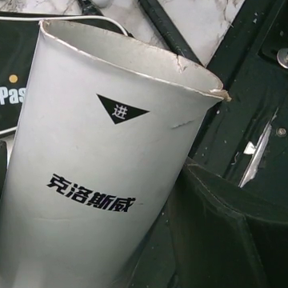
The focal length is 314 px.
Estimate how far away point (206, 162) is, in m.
0.357
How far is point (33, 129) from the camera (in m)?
0.095
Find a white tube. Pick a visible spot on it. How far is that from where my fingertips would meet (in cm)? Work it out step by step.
Where the fingertips would meet: pixel (86, 151), depth ≈ 14.9 cm
White tube: pixel (106, 115), depth ≈ 8.4 cm
Ahead = object depth − fingertip depth = 8.4 − 14.9 = -6.5 cm
Right of the fingertips ≈ 0.8 cm
Down from the fingertips ≈ -1.8 cm
Straight-line distance = √(ahead² + right² + down²) = √((-6.5)² + 0.8² + (-1.8)²) = 6.8 cm
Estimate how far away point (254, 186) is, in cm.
34.4
